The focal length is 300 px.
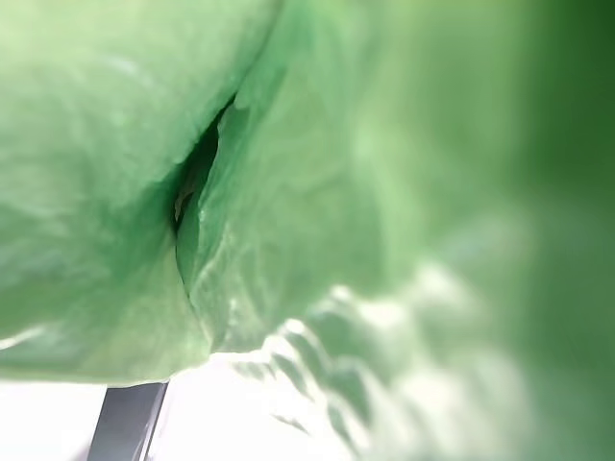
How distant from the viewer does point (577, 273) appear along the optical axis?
0.024m

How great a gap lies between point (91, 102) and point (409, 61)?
0.115 feet

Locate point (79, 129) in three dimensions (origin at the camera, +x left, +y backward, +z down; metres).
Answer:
(0.025, -0.035, -0.013)

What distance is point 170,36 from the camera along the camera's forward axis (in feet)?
0.104

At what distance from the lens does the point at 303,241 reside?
50 mm

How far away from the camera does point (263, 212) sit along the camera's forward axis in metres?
0.054

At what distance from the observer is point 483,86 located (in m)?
0.027

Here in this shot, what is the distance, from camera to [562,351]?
0.026 m

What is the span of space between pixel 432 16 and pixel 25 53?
3.7 cm

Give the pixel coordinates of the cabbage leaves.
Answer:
(289,192)

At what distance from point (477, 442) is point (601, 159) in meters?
0.037

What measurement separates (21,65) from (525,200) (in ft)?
0.153

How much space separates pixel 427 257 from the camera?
3.2 centimetres

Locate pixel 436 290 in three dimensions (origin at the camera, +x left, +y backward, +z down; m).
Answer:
(-0.015, -0.032, 0.005)

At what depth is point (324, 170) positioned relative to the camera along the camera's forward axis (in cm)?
4.4
